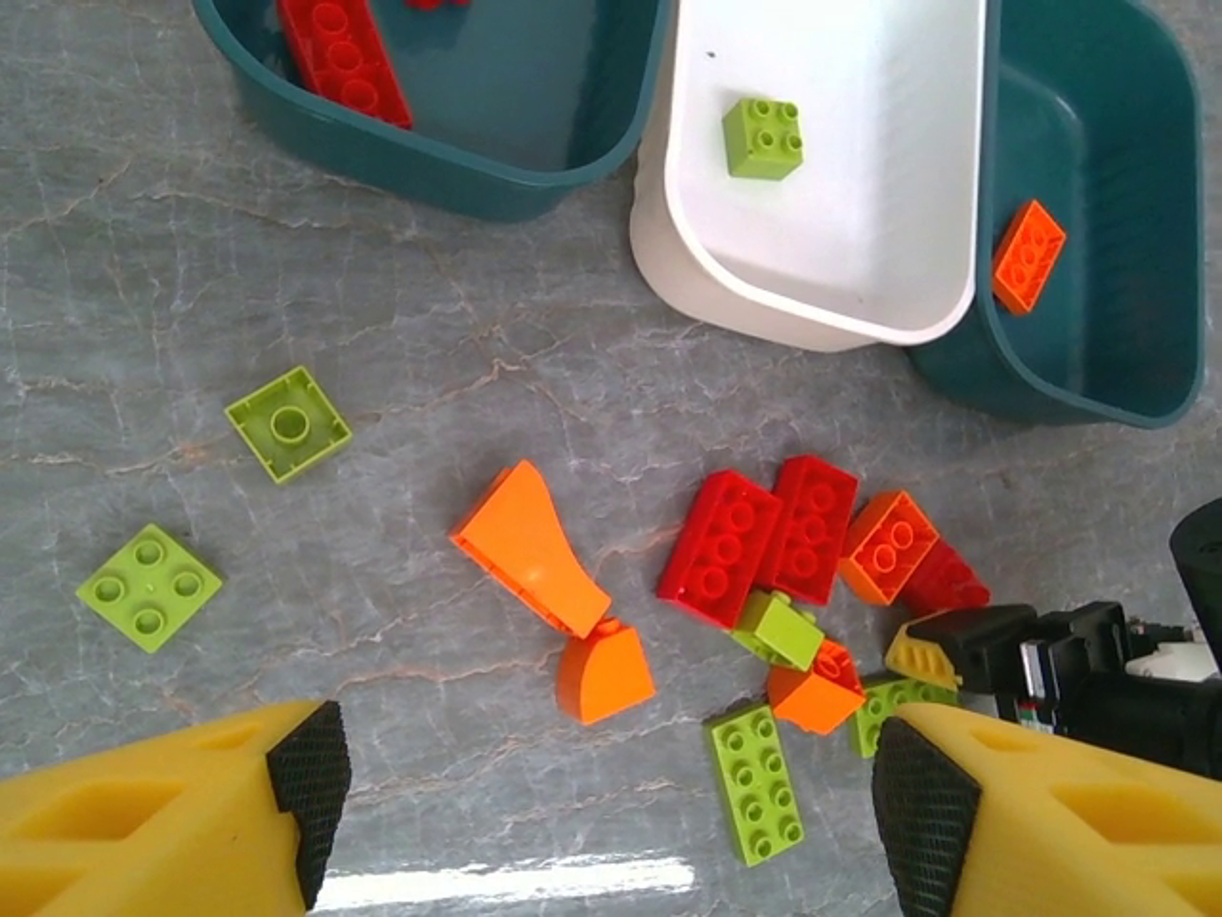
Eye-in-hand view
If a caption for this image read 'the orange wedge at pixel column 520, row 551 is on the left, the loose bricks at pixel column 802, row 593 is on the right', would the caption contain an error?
no
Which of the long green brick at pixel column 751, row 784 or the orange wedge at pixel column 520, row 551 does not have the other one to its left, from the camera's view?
the orange wedge
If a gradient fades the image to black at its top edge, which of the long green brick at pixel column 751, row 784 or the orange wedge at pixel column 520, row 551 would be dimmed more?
the orange wedge
